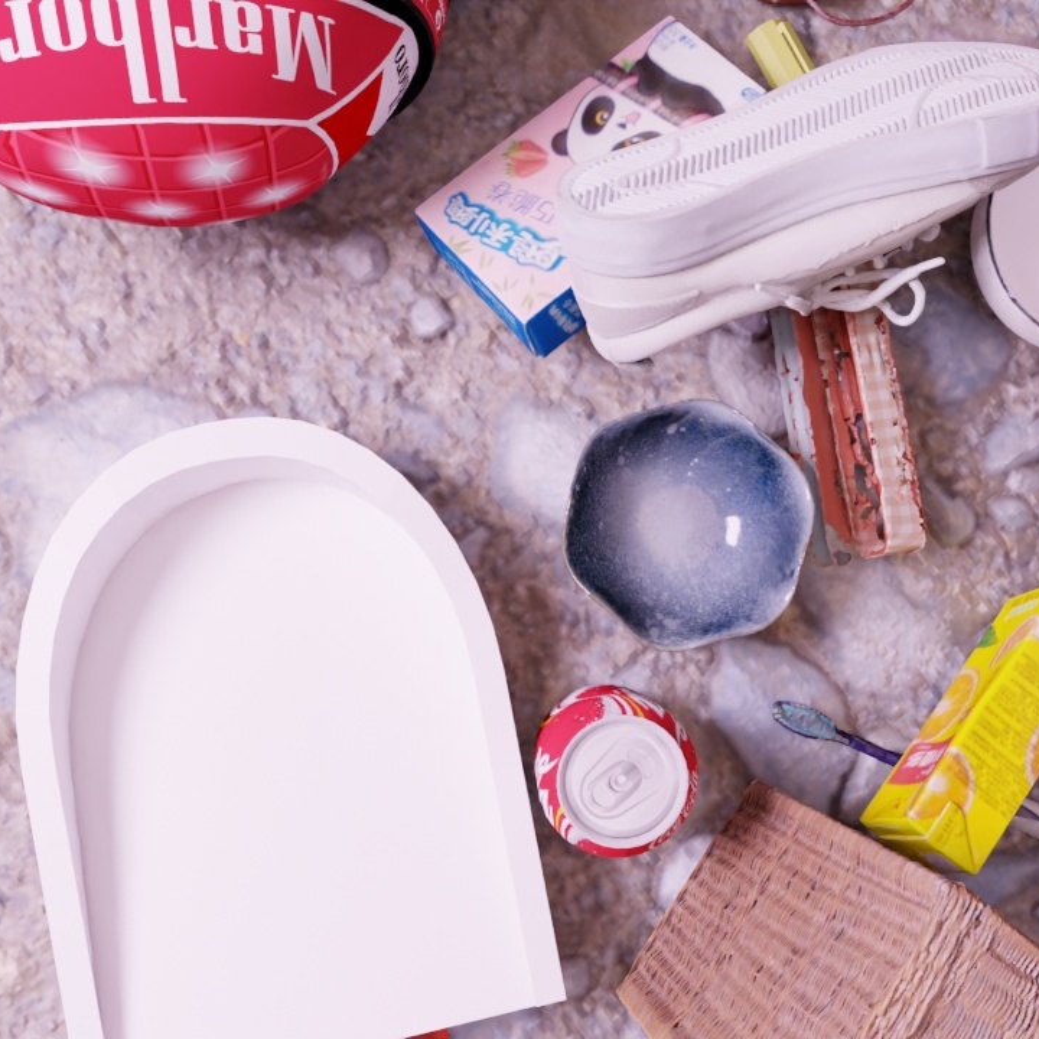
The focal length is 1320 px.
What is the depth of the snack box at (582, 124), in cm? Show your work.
Edges: (473, 291), (727, 57)
True size ≈ 15.4 cm
Size in the image = √((727 − 473)² + (291 − 57)²) = 345 px
Depth = focal length × true size / size in the image = 1320 × 15.4 / 345 = 58.9 cm
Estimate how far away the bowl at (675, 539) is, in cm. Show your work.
Edges: (565, 520), (815, 520)
True size ≈ 11.1 cm
Size in the image = 815 − 565 = 250 px
Depth = focal length × true size / size in the image = 1320 × 11.1 / 250 = 58.6 cm
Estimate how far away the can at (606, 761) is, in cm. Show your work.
Edges: (614, 684), (614, 858)
True size ≈ 7.3 cm
Size in the image = 858 − 684 = 174 px
Depth = focal length × true size / size in the image = 1320 × 7.3 / 174 = 55.4 cm
